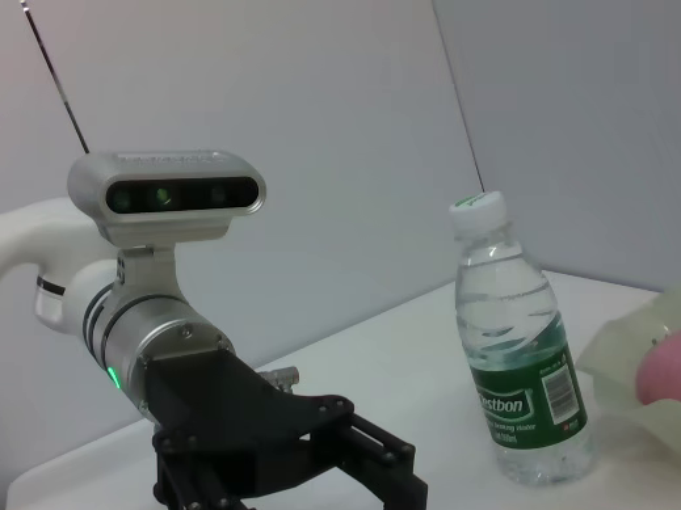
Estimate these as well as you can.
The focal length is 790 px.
Looking at the bottle, how wide is it, in centimeters?
Around 5.8 cm
In the real world, how long is the bottle, in centimeters?
Around 18.0 cm
Say the depth of the bottle. I need it in centimeters.
Around 45.4 cm
